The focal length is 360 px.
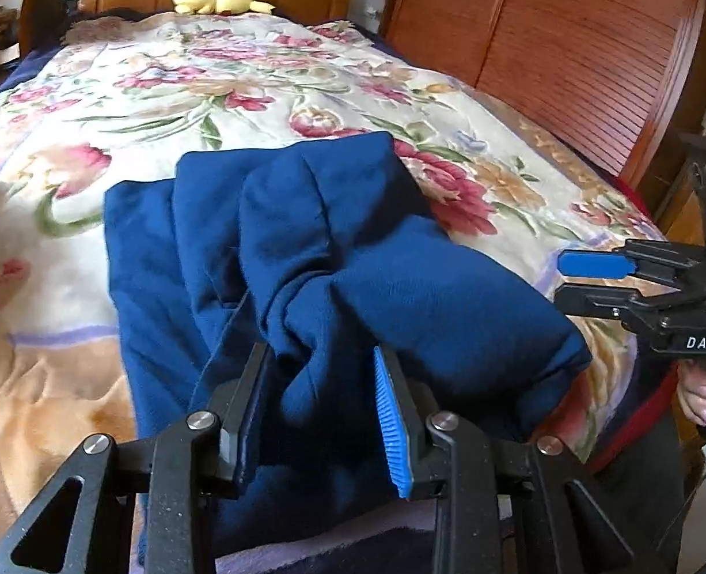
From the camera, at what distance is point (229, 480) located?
0.062 m

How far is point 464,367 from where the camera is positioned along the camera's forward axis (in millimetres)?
158

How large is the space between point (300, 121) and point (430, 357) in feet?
1.459

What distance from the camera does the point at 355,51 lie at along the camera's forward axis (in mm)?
1028

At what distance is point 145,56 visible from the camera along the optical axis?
642mm

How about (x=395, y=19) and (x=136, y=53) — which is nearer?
(x=136, y=53)

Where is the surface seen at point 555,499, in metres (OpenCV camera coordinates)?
(0.042, 0.043, 0.054)

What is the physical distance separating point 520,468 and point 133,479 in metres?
0.088

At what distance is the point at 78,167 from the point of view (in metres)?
0.283

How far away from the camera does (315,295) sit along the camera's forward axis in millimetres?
156

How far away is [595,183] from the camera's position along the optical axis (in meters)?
0.609

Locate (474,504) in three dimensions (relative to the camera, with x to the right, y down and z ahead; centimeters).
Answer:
(2.3, 4.0, 5.5)

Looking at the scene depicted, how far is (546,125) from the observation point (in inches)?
33.78

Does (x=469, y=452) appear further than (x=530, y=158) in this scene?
No

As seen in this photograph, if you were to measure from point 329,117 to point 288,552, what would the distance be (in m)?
0.557

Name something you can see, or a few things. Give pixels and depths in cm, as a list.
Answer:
- tall reddish-brown louvred wooden wardrobe (562, 13): 66.7 cm

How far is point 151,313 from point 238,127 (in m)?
0.330
